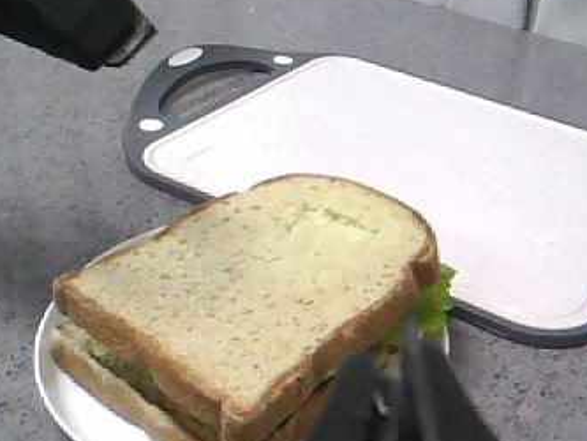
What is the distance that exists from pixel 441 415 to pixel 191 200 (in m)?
0.445

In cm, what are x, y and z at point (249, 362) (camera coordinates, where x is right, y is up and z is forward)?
(-1.6, -5.2, 32.6)

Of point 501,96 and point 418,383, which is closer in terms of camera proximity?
point 418,383

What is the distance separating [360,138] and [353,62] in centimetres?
12.9

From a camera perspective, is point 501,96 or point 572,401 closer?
point 572,401

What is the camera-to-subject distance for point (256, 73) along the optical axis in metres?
0.689

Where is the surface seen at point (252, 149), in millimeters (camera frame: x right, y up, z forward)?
(-27, 47, 576)

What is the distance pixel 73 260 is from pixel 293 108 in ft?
0.713

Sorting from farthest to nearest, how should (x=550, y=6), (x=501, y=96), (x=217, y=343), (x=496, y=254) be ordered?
(x=550, y=6)
(x=501, y=96)
(x=496, y=254)
(x=217, y=343)

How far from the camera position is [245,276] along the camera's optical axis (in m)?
0.368

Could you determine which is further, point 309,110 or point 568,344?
point 309,110

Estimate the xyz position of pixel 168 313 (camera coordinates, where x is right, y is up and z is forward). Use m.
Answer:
(-0.049, -0.036, 0.352)

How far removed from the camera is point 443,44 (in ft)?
2.506

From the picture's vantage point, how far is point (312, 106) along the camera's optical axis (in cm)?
63.3

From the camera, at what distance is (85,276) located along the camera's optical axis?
0.372 metres

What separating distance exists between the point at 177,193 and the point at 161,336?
205mm

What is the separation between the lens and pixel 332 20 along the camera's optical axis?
79.9cm

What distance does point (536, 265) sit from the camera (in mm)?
477

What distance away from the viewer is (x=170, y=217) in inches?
20.33

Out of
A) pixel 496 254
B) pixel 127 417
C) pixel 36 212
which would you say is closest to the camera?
pixel 127 417

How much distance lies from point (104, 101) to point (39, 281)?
211mm

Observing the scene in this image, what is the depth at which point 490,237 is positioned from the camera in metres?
0.499

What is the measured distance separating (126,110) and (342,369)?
1.791 feet
